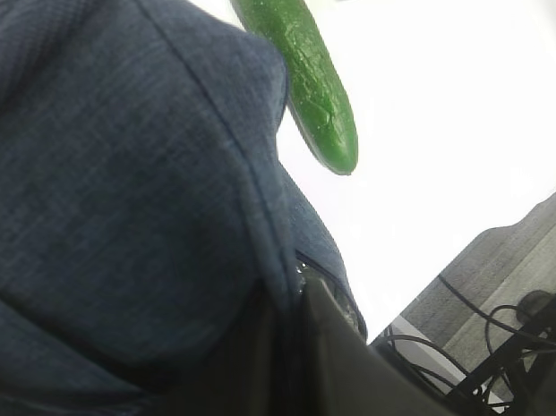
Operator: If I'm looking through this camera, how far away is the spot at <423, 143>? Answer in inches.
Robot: 15.9 inches
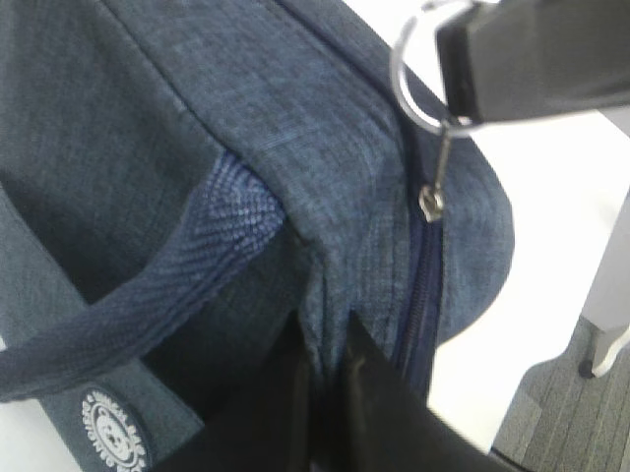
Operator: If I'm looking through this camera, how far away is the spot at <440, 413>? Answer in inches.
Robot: 12.8 inches
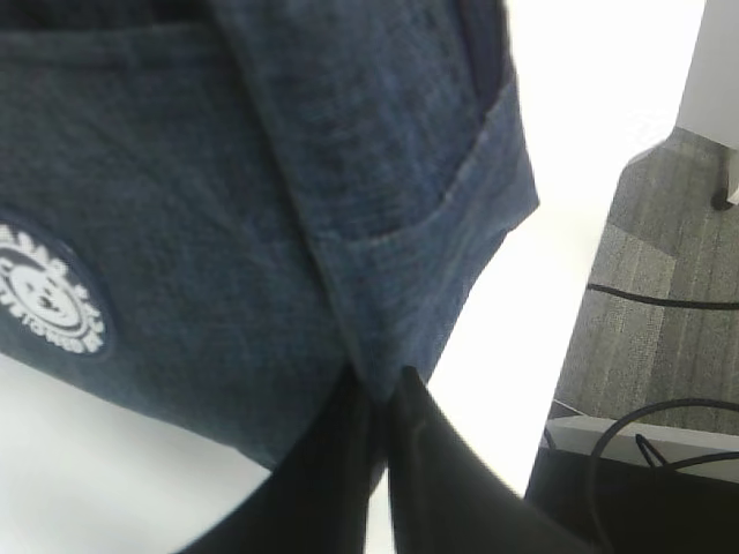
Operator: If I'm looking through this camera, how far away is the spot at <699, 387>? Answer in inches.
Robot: 45.3 inches
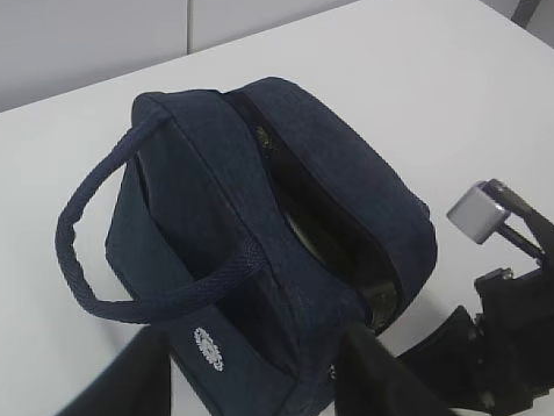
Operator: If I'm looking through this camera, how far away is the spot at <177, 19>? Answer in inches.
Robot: 25.7 inches
